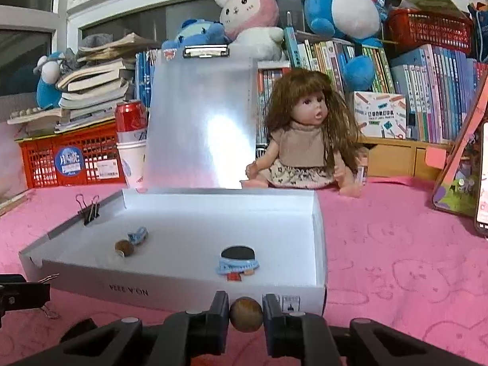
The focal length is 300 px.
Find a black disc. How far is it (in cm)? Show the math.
Position in the image: (236, 251)
Edge pixels: (221, 252), (254, 252)
Size in pixels = 254 - 221 = 33 px
True size: about 3.3 cm
Distance = focal length * true size / size in pixels = 300 * 3.3 / 33 = 30.0 cm
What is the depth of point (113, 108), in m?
0.580
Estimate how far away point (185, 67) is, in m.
0.571
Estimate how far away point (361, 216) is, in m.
0.408
